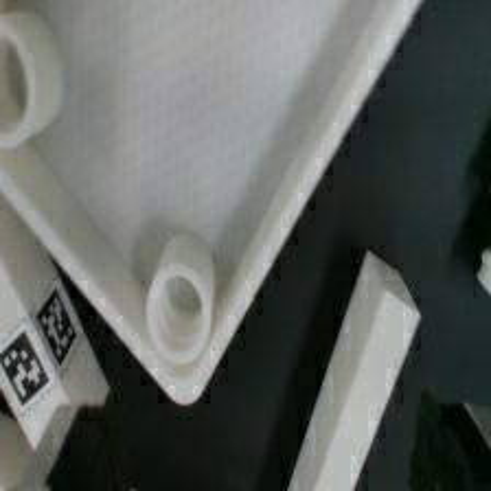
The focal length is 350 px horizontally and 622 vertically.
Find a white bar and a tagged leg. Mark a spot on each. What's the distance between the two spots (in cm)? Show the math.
White bar: at (364, 384), depth ~ 18.8 cm
Tagged leg: at (36, 351), depth ~ 18.8 cm
Difference across the image ~ 17.8 cm
Depth difference = 18.8 - 18.8 = 0.0 cm
Distance = sqrt(difference across the image**2 + depth difference**2) = sqrt(17.8**2 + 0.0**2) = 17.8 cm
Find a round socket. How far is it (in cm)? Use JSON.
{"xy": [178, 294], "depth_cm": 20.6}
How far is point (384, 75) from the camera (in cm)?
18.3
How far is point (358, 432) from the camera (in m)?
0.193
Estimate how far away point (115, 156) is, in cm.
19.1
